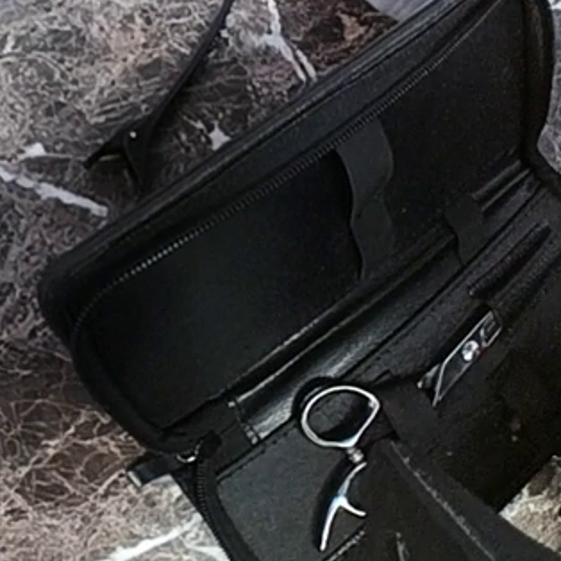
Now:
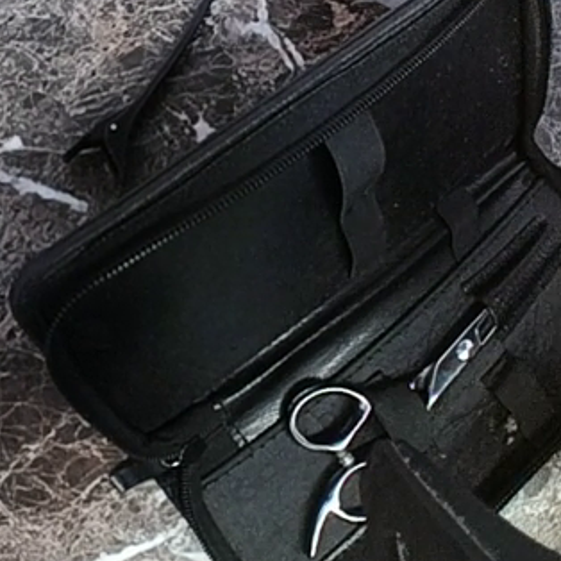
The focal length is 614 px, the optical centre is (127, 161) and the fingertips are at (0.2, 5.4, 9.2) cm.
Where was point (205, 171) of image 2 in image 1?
[223, 175]
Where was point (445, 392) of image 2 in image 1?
[451, 391]
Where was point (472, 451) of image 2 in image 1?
[478, 448]
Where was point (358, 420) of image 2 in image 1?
[367, 418]
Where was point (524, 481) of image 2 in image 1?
[527, 479]
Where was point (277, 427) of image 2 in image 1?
[290, 424]
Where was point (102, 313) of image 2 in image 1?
[124, 311]
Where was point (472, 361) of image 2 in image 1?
[477, 362]
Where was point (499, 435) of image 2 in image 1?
[503, 433]
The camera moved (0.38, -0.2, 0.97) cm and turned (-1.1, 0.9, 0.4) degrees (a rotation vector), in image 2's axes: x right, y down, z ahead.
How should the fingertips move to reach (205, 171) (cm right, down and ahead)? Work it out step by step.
Same point in image 1: (223, 175)
Lens distortion: small
Without the rotation = (223, 175) rotated by (1.1, -0.9, -0.4) degrees = (213, 163)
Parallax in x = 213 - 205 = 8 px, too small to triangulate
Estimated depth ≈ 15.6 cm
Right of the camera = (x - centre x) * depth / focal length = (205 - 127) * 15.6 / 614 = 2.0 cm
Down from the camera = (y - centre y) * depth / focal length = (171 - 161) * 15.6 / 614 = 0.3 cm
From the fingertips = (right, down, depth) - fingertips = (2.0, 0.3, 15.6) - (0.2, 5.4, 9.2) = (1.8, -5.1, 6.4) cm
Between the fingers? no
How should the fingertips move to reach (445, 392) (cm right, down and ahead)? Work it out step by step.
Same point in image 1: (451, 391)
Lens distortion: too large to triangulate
Estimated depth ≈ 20.7 cm
Right of the camera ≈ 12.5 cm
Down from the camera ≈ 9.1 cm
From the fingertips = (right, down, depth) - fingertips = (12.5, 9.1, 20.7) - (0.2, 5.4, 9.2) = (12.3, 3.7, 11.5) cm
Between the fingers? no
